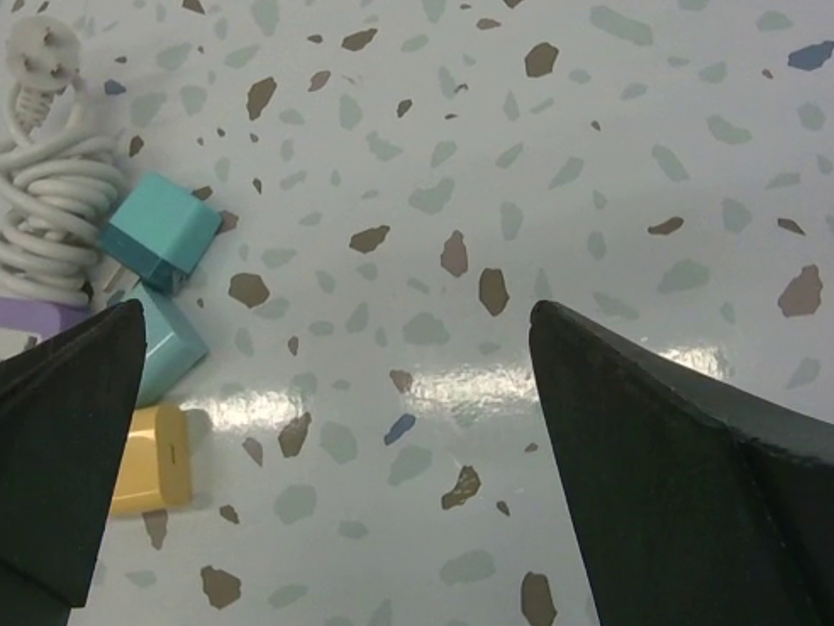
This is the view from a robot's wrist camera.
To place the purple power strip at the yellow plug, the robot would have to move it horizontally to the right in the image.
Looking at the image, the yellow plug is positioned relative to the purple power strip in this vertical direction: down.
